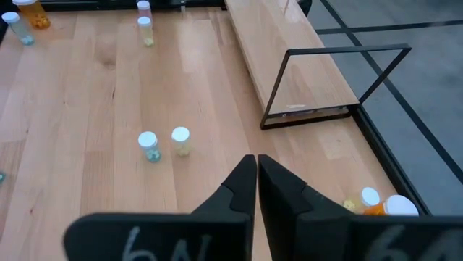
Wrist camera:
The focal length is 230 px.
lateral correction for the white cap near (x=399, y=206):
Right
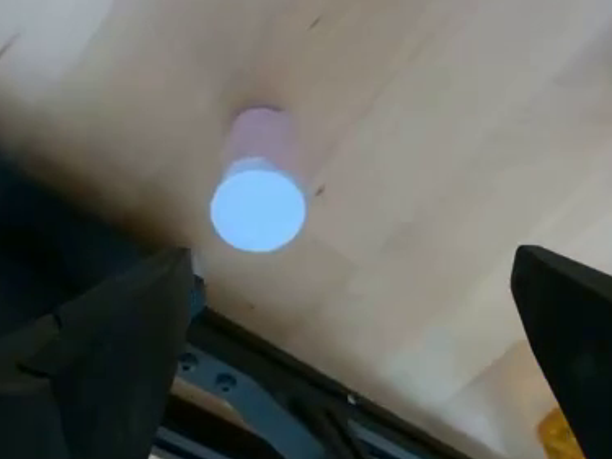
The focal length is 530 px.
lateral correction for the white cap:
Left
